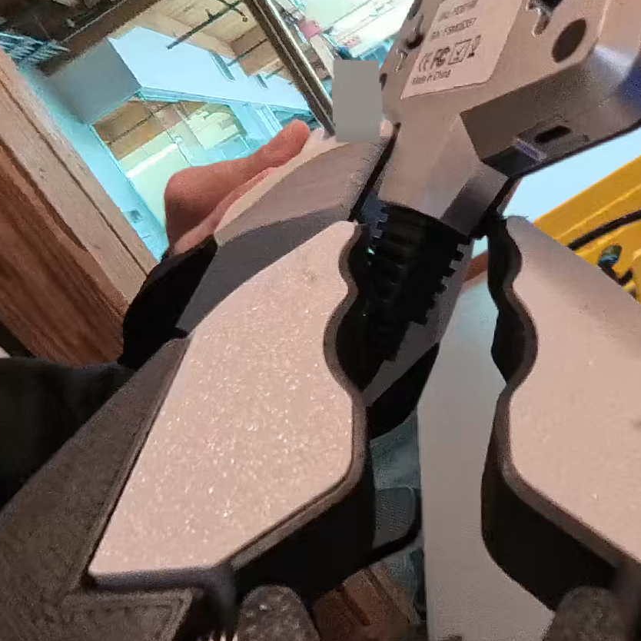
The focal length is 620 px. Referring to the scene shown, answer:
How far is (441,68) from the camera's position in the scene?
12.6 cm

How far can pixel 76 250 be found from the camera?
35.41 inches

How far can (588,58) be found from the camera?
0.085 m

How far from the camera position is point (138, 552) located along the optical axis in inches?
2.82
